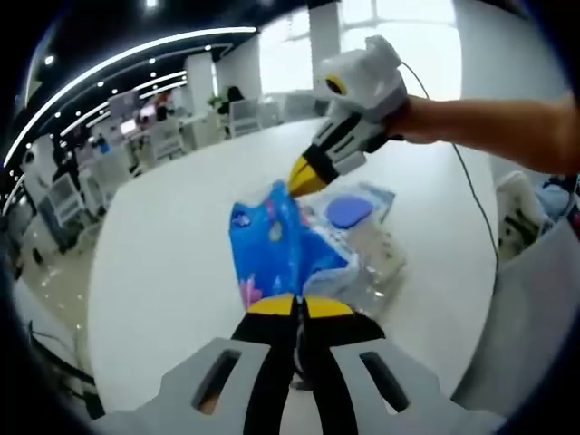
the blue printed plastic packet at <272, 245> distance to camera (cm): 16.0
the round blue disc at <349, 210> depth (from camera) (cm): 37.1
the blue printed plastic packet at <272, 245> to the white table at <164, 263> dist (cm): 27.7
